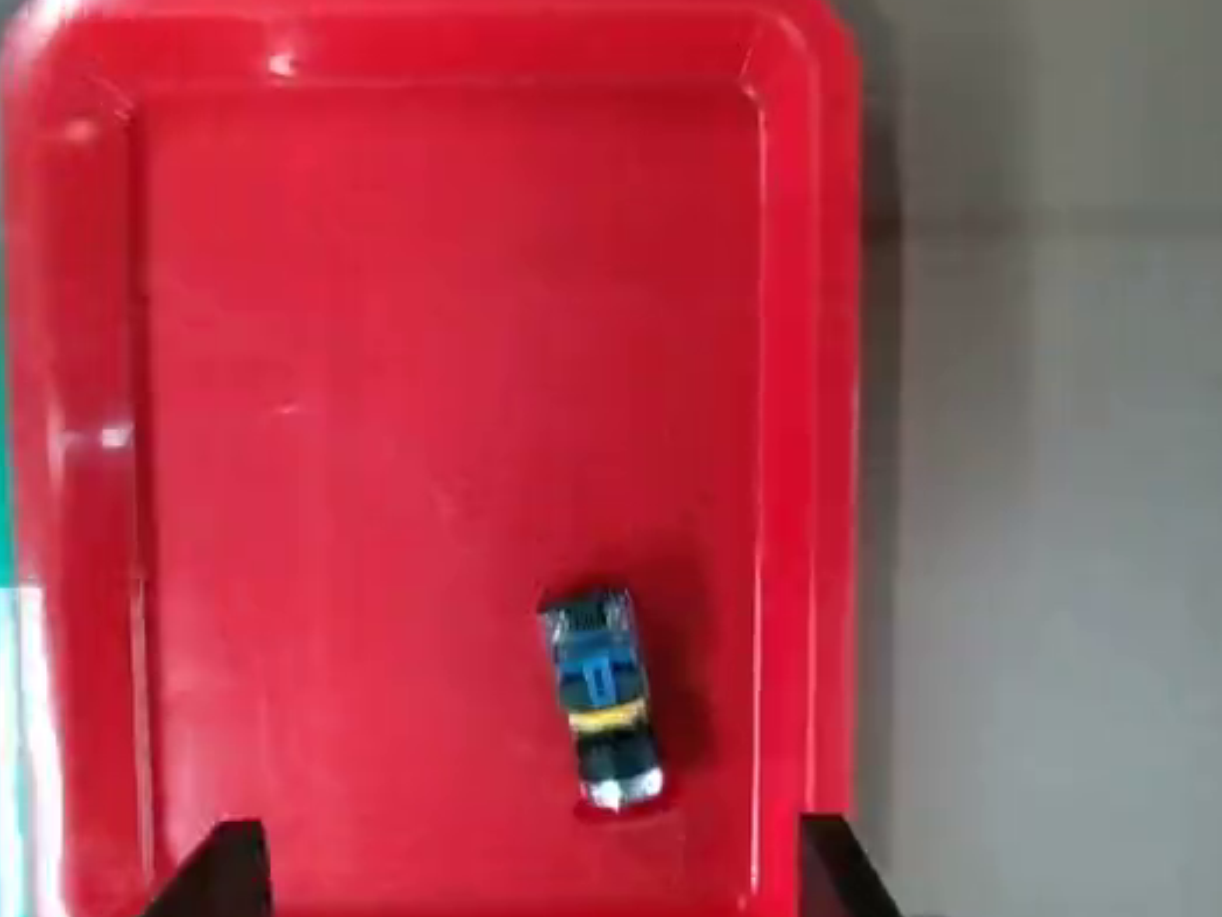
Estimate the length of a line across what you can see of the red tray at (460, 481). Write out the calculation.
Physical size ≈ 26.0 cm
Edges: (20, 497), (855, 491)
Size in pixels = √((855 − 20)² + (497 − 491)²) = 835 px
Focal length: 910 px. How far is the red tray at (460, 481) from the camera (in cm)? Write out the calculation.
Distance = focal length × physical size ÷ size in pixels = 910 × 26.0 ÷ 835 = 28.3 cm
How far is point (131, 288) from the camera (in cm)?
30.4
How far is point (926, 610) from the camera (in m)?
0.314
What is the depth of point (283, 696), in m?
0.313
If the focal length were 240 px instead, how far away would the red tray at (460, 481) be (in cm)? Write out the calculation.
Distance = focal length × physical size ÷ size in pixels = 240 × 26.0 ÷ 835 = 7.5 cm
